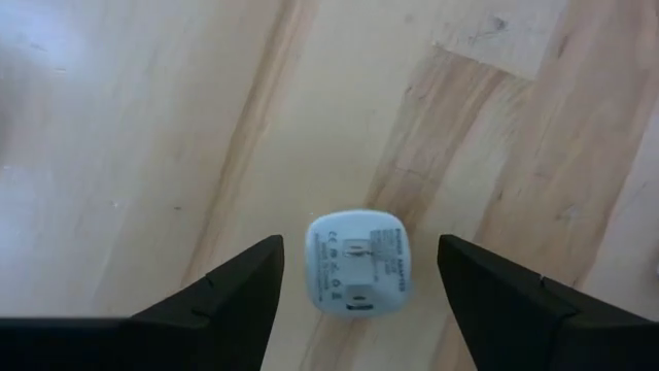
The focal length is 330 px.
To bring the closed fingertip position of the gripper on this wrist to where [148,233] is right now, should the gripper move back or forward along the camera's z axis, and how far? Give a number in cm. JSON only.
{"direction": "forward", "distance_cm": 2.0}

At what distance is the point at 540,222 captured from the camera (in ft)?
0.40

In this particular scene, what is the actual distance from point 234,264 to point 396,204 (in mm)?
65

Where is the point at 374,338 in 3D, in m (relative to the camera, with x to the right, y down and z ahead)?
(0.016, 0.056, 0.124)

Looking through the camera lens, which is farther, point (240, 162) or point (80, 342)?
point (240, 162)

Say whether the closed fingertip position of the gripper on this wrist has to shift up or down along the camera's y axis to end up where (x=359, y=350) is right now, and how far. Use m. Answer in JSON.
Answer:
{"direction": "down", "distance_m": 0.042}

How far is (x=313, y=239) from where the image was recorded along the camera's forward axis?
9.3cm

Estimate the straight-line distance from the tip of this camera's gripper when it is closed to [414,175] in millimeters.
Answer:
34

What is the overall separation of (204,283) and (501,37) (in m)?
0.13

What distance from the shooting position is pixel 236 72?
4.99 inches

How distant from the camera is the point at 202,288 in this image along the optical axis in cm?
6.9

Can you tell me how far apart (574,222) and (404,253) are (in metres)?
0.07

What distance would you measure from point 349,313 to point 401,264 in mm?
20

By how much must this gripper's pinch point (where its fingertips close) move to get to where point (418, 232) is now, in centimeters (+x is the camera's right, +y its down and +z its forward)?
(2.2, -0.3, 1.3)

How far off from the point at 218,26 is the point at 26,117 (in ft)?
0.28

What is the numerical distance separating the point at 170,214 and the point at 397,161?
8.9 cm

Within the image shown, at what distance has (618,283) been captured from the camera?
119 millimetres

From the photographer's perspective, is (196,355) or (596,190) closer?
(196,355)

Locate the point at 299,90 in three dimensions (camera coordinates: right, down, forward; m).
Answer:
(-0.013, -0.037, 0.125)

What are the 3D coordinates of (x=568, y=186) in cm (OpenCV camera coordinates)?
(8.6, -0.1, 12.0)

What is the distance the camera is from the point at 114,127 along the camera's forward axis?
130mm

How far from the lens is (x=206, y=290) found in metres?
0.07

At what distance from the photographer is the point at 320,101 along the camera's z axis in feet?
0.41

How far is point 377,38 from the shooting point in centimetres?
12.4
